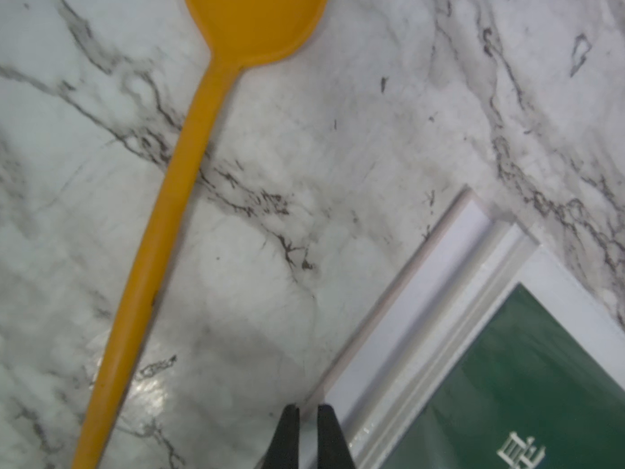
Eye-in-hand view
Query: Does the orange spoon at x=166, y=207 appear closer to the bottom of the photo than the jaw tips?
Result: No.
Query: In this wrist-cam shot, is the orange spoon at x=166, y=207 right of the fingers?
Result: No.
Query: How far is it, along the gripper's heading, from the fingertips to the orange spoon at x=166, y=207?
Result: ~14 mm.
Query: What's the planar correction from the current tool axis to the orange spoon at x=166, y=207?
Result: Left by 37 mm; up by 61 mm.
